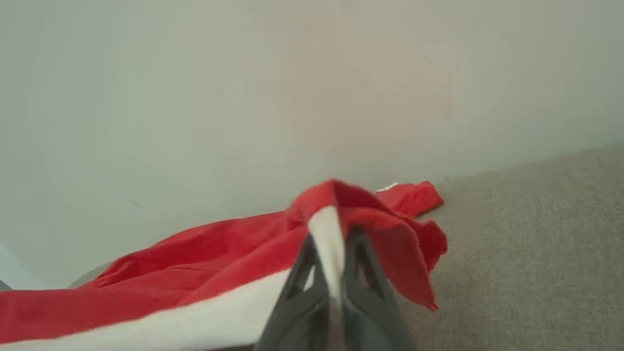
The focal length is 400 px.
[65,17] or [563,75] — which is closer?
[563,75]

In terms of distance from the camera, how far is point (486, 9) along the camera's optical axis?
0.329 m

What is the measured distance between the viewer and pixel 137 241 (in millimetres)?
736

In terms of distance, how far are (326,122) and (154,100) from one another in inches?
8.71

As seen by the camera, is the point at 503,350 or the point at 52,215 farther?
the point at 52,215

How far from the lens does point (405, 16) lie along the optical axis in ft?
1.164

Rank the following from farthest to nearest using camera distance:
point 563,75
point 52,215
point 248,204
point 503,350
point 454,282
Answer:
point 52,215, point 248,204, point 563,75, point 454,282, point 503,350

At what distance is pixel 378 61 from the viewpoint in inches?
15.27

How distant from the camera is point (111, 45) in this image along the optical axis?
48.3cm

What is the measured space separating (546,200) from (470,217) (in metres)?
0.045

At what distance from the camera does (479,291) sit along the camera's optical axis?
0.190 meters

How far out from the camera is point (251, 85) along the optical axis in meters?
0.453

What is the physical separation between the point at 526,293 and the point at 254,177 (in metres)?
0.408

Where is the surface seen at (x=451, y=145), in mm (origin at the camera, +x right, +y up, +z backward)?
(152, 32, -418)

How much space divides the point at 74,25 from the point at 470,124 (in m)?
0.460

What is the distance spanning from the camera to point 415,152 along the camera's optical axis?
17.23 inches

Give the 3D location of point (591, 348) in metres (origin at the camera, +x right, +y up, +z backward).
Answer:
(0.113, -0.070, -0.144)

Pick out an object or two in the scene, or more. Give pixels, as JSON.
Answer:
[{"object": "garment", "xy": [158, 305]}]
